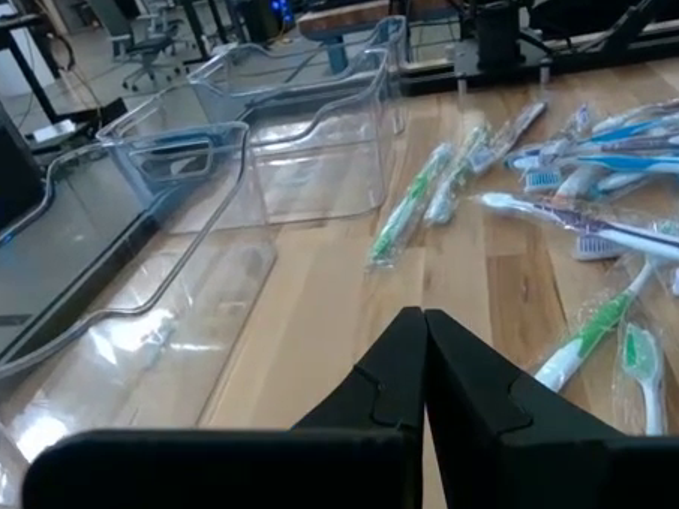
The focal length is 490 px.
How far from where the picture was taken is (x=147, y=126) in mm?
520

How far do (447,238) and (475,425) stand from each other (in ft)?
1.048

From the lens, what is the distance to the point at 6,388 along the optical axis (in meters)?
0.347

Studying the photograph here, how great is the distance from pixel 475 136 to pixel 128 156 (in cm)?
33.0

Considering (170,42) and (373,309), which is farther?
(170,42)

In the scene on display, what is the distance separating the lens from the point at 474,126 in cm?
54.9

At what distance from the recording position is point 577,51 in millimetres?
617

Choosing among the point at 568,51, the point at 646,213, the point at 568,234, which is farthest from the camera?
the point at 568,51

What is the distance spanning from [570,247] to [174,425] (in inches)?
11.01

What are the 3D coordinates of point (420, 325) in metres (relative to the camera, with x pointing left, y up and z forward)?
(-0.016, -0.014, 0.093)

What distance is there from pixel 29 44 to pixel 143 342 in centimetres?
518.9

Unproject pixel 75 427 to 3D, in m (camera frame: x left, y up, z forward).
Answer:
(0.159, -0.105, 0.306)

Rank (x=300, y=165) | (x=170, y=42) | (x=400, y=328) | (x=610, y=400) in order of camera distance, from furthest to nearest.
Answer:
(x=170, y=42) → (x=300, y=165) → (x=610, y=400) → (x=400, y=328)

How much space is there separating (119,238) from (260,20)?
6.089 meters

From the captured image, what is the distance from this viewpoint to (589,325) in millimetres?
262

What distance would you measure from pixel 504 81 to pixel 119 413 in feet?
1.948

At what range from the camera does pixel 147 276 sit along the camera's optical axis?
0.442m

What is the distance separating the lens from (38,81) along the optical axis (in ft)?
14.066

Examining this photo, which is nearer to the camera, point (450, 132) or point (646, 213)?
point (646, 213)

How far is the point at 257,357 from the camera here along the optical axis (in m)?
0.318

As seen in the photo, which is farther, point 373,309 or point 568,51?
point 568,51

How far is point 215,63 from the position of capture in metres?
0.664

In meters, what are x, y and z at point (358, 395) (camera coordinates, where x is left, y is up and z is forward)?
(-0.003, -0.019, 0.067)
